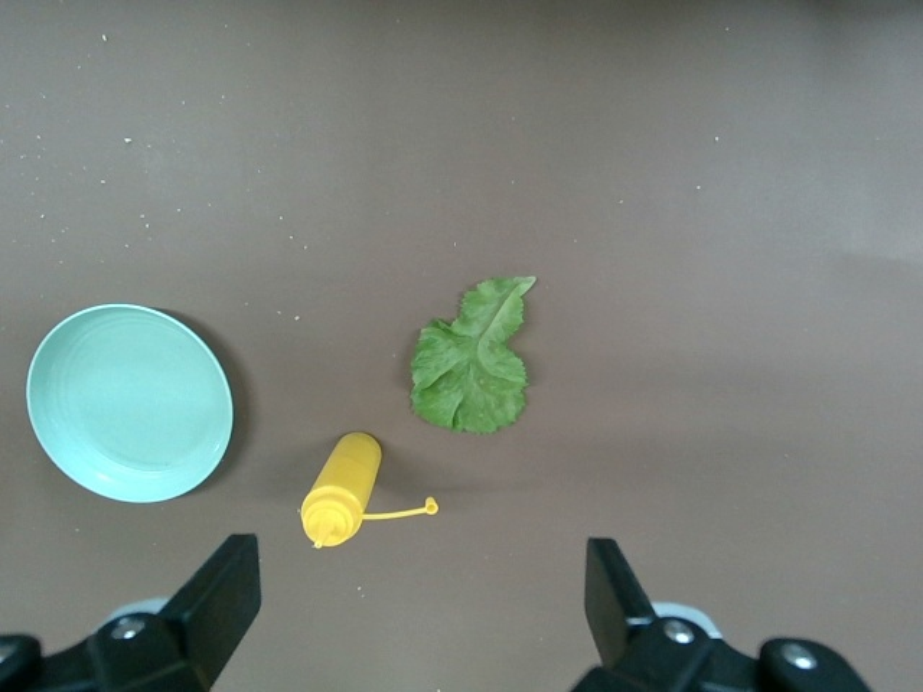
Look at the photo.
[request] How far ahead of the fingertips, in the direction they point, is the yellow squeeze bottle? No need to be exact.
[reply] 10 in
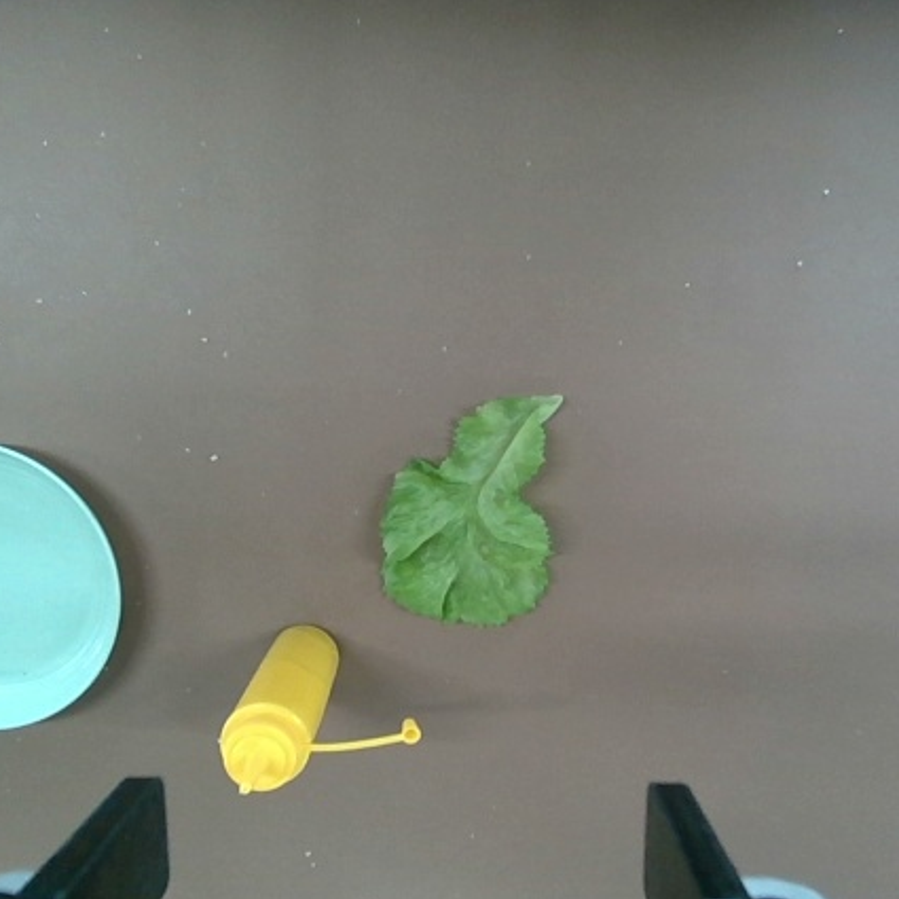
[request] How far ahead of the fingertips, in the direction they point, is the leaf? No need to be exact.
[reply] 15 in
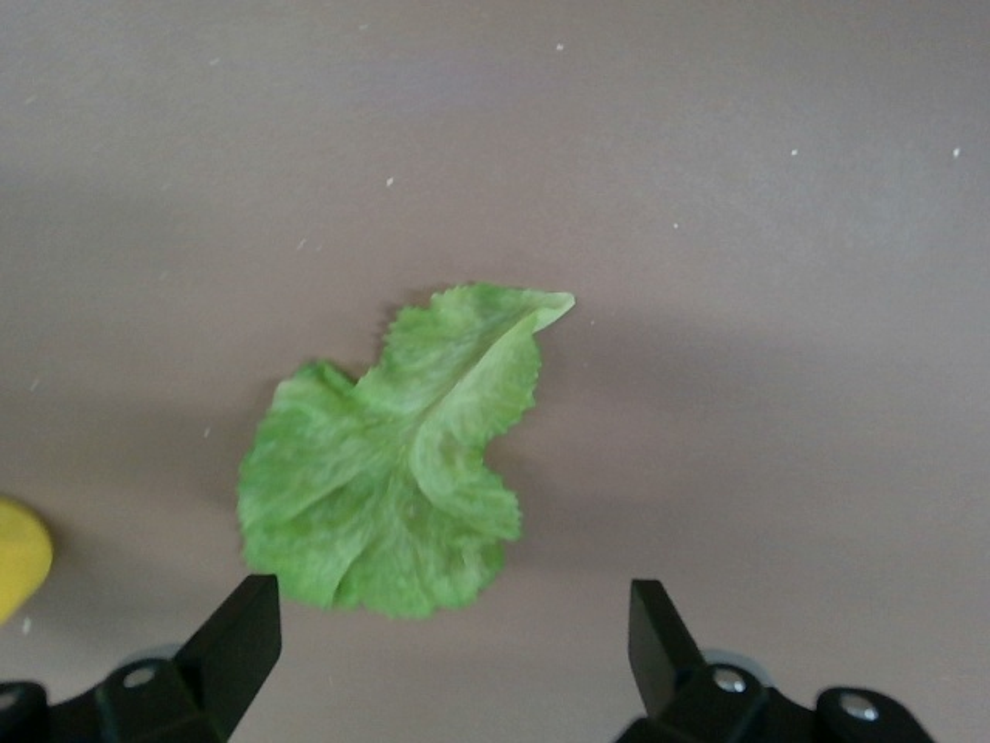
[request] How far ahead of the fingertips, in the direction they point, is the leaf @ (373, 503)? No need to be exact.
[reply] 3 in
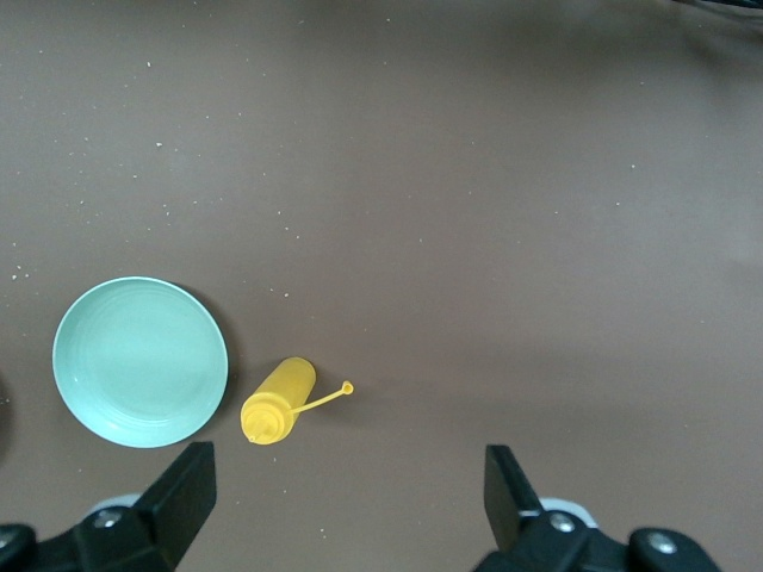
[request] How far ahead of the fingertips, in the direction they point, is the yellow squeeze bottle? No need to be exact.
[reply] 9 in
